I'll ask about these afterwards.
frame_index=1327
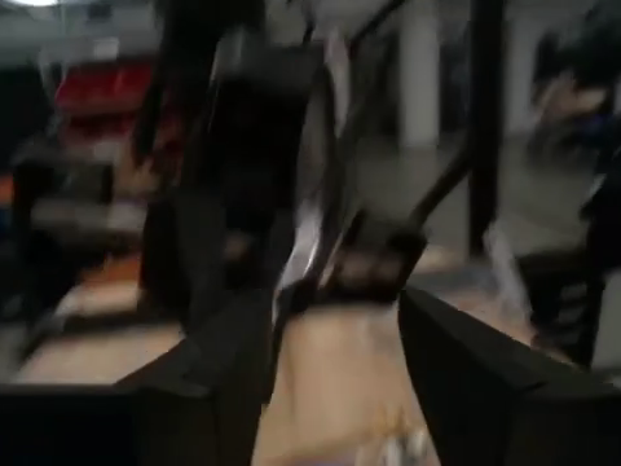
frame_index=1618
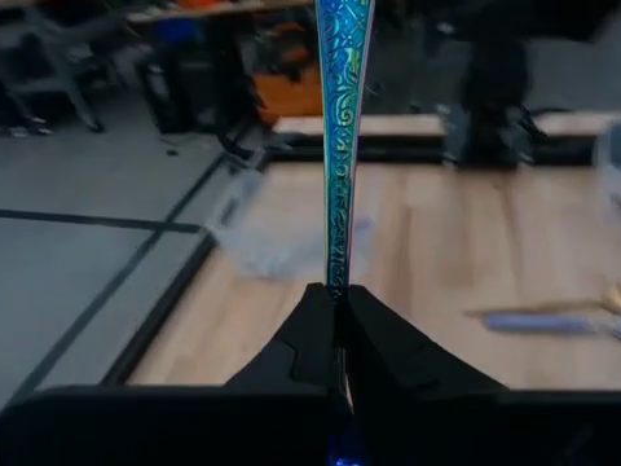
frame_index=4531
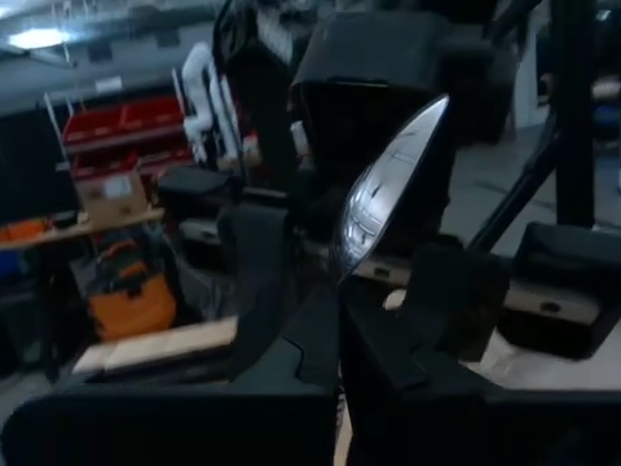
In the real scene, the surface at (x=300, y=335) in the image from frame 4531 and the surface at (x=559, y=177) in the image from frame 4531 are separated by 0.57 metres, point to point.
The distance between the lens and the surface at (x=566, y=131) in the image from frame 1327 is 4.39 metres.
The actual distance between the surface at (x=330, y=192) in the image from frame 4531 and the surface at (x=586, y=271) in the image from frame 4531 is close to 0.09 metres.
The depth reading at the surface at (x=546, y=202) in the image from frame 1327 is 3.82 metres.
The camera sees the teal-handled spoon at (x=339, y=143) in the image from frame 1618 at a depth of 0.10 metres.
